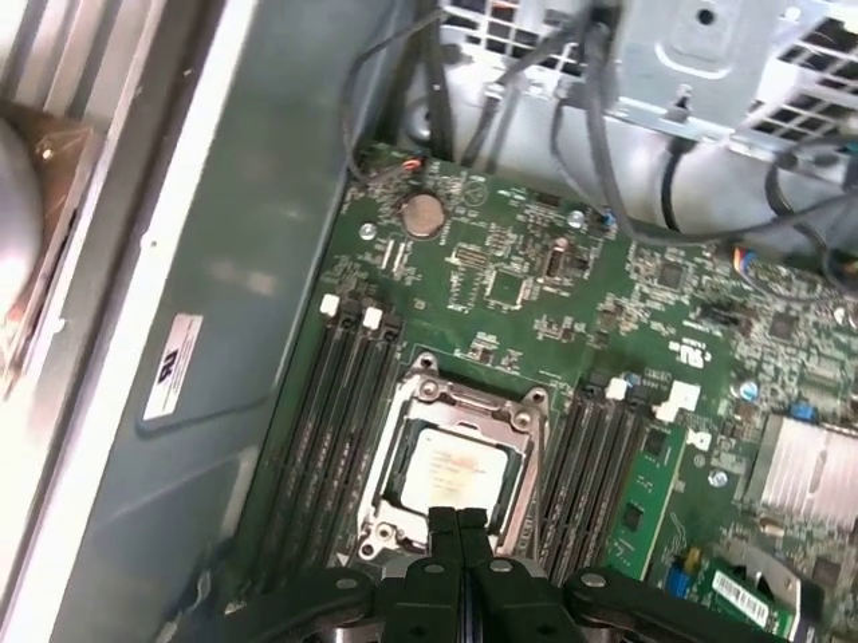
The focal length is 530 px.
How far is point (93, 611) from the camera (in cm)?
15.2
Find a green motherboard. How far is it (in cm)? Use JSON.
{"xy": [677, 378], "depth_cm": 25.3}
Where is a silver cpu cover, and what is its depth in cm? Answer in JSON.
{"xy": [457, 448], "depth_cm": 24.6}
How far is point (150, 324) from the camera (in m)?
0.11
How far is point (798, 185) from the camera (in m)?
0.27
